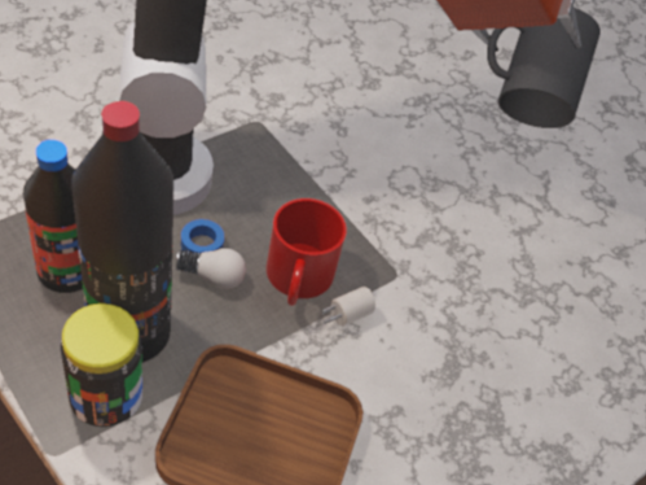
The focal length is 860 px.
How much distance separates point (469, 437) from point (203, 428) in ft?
0.902

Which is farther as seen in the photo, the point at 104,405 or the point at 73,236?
the point at 73,236

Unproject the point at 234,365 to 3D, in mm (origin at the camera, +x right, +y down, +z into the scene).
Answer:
(-93, 130, 905)

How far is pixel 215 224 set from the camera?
1002 millimetres

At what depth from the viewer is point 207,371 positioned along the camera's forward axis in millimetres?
895

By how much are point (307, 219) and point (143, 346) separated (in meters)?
0.244

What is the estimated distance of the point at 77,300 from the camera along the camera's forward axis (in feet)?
3.048

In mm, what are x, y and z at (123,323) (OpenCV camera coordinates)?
(-184, 75, 782)

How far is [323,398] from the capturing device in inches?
35.27

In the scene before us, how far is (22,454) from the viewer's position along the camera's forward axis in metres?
1.579

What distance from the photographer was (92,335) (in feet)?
2.523

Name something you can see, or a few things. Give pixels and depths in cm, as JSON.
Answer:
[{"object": "tray", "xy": [260, 438], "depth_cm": 85.5}, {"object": "jar", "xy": [102, 365], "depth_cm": 75.2}, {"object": "charger", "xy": [351, 307], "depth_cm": 94.1}]

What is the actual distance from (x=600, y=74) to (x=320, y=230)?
582mm

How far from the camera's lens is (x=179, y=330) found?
925 millimetres

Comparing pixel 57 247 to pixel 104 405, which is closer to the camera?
pixel 104 405

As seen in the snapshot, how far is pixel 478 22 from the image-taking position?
0.899 m

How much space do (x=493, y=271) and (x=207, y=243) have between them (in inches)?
13.56
